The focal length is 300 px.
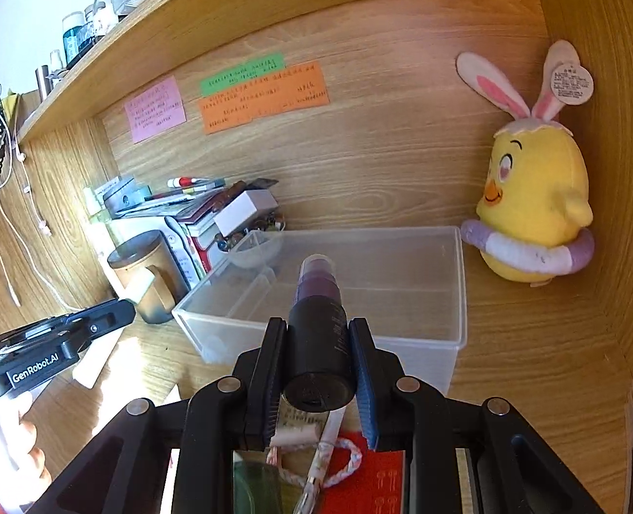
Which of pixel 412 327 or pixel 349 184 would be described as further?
pixel 349 184

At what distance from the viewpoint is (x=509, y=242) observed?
236mm

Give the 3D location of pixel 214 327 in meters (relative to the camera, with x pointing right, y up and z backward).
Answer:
(-0.092, -0.064, -0.258)

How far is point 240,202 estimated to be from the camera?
1.347 feet

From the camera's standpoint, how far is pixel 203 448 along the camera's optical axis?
0.052 meters

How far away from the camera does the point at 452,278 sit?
11.95 inches

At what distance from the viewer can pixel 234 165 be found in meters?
0.462

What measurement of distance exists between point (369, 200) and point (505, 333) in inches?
10.45

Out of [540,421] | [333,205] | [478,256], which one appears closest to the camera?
[540,421]

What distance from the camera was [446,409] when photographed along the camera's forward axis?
6.4cm

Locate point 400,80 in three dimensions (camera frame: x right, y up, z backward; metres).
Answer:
(0.108, 0.226, -0.327)

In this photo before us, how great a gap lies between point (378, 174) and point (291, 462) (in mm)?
364

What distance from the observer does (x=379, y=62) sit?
1.052 ft

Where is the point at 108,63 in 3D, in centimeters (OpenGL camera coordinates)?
(-23.4, 21.8, -22.5)

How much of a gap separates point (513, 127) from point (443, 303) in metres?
0.206

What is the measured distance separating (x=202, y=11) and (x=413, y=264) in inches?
13.88

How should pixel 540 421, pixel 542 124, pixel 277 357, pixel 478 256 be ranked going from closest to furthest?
pixel 277 357, pixel 540 421, pixel 542 124, pixel 478 256

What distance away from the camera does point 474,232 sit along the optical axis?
10.85 inches

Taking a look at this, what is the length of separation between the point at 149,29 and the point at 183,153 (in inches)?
11.46

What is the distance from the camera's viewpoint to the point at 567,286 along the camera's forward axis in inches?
10.19

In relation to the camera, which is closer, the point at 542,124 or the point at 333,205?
the point at 542,124

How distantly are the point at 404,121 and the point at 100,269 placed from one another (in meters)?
0.599
